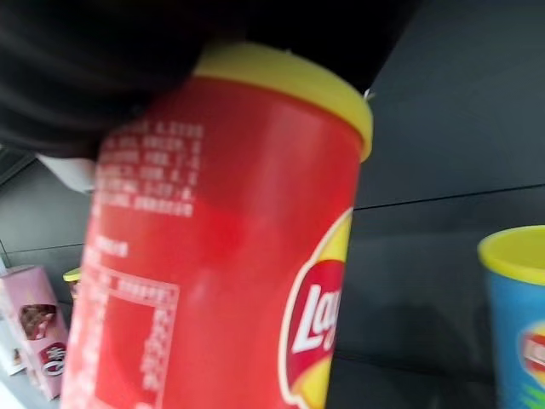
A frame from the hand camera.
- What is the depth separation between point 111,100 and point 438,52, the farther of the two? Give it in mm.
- Point 438,52 is 242 millimeters farther back.
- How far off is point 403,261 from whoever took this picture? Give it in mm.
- Maybe 343 millimeters.
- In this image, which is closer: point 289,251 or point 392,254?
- Point 289,251 is closer to the camera.
